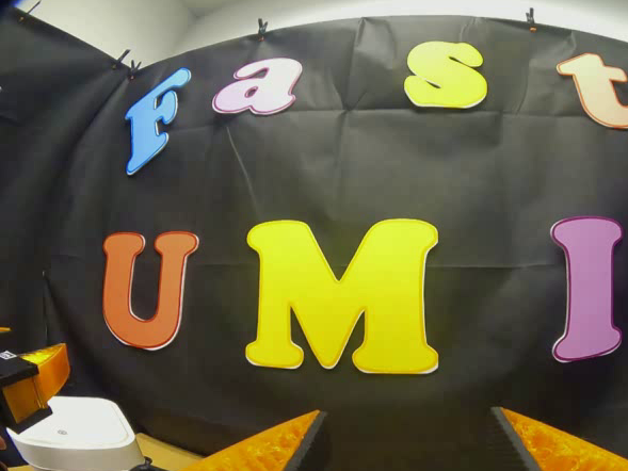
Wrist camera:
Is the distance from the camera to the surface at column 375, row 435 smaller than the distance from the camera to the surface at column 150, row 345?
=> Yes.
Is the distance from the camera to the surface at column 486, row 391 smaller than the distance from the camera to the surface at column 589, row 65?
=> Yes.
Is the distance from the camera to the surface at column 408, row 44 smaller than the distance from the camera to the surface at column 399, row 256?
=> No.
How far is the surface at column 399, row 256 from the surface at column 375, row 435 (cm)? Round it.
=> 38cm.
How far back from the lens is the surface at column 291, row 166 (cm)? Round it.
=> 69cm.
